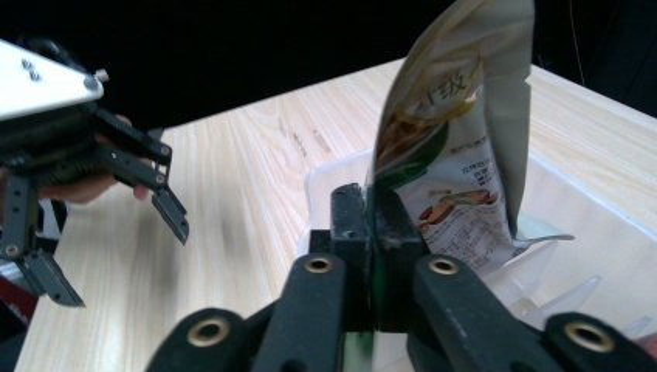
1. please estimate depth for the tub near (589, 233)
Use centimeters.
It's 17.0 centimeters away.
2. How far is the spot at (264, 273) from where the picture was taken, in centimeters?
Somewhere near 27.2 centimeters.
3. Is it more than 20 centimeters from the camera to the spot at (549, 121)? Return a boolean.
True
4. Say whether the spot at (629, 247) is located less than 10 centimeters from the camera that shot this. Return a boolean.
False
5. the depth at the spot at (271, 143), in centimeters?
I'd say 40.7 centimeters.
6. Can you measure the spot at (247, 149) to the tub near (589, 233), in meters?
The distance is about 0.335 meters.
